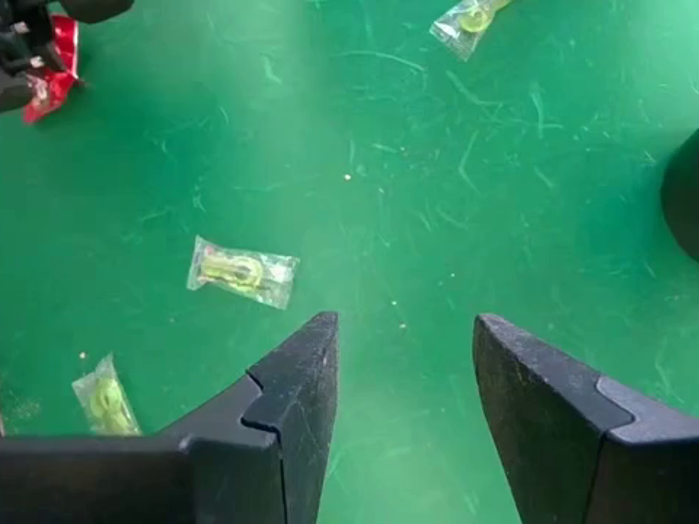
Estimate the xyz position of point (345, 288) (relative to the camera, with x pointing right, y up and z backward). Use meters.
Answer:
(-0.002, -0.019, -0.337)

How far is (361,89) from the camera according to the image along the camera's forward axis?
1.159 ft

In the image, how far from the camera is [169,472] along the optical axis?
0.035 metres

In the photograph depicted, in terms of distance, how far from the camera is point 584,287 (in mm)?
317

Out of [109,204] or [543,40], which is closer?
[543,40]

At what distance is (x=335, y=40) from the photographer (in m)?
0.361

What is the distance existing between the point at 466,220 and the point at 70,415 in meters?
0.318

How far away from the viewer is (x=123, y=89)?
378 millimetres

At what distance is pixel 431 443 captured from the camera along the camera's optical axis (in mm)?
318

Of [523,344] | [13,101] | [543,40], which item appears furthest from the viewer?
[543,40]

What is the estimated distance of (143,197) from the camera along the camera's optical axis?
0.365 metres

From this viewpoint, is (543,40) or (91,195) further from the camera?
(91,195)

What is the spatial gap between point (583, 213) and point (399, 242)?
130 mm

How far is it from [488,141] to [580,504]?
30.6 centimetres

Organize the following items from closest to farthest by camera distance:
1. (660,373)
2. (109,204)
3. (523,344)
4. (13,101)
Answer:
(523,344), (13,101), (660,373), (109,204)

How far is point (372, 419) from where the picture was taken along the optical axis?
32.4cm

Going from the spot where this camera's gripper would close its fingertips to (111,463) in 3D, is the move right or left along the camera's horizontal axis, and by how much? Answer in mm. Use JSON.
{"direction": "left", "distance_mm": 33}

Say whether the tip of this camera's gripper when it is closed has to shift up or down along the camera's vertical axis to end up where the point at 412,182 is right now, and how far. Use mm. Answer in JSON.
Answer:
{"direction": "up", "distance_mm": 75}

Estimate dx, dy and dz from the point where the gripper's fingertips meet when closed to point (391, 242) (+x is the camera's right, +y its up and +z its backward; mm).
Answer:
(14, 32, -228)

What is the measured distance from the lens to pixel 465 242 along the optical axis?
0.330 m

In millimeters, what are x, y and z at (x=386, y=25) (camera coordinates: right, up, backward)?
(29, 180, -357)

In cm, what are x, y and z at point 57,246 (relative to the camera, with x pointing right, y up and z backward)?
(-22.1, 1.2, -36.9)

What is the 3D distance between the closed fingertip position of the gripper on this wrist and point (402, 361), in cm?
22.4

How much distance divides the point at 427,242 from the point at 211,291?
0.159 metres

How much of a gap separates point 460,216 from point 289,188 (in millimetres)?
126

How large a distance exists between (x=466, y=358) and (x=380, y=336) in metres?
0.061
